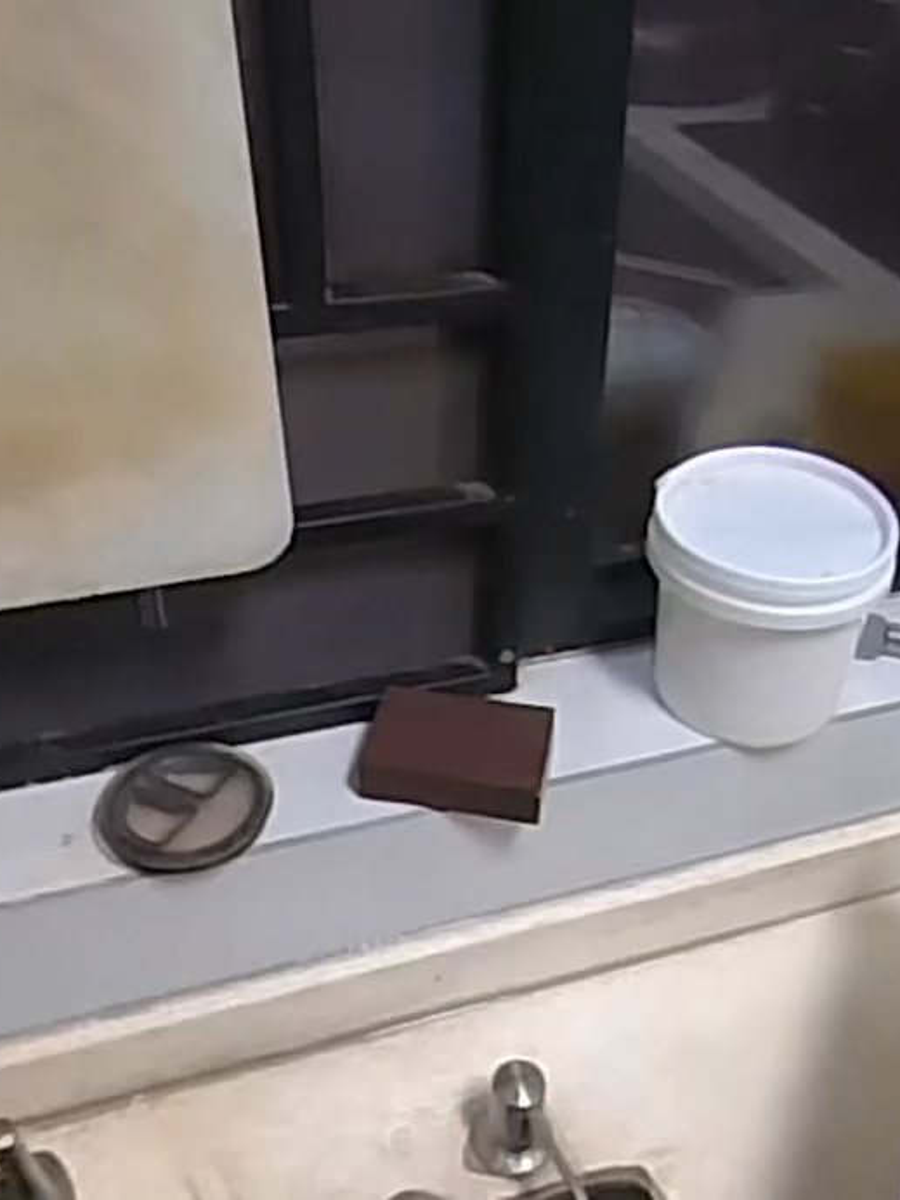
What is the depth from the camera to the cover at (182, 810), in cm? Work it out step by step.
Edges: (93, 808), (272, 808)
Real size across the view ≈ 8.9 cm
Size in pixels = 272 − 93 = 179 px
Focal length ≈ 1310 px
Distance from the camera = focal length × real size / size in pixels = 1310 × 8.9 / 179 = 65.1 cm
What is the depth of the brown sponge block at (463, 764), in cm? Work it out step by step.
Edges: (360, 740), (548, 769)
Real size across the view ≈ 9.9 cm
Size in pixels = √((548 − 360)² + (769 − 740)²) = 190 px
Distance from the camera = focal length × real size / size in pixels = 1310 × 9.9 / 190 = 68.3 cm
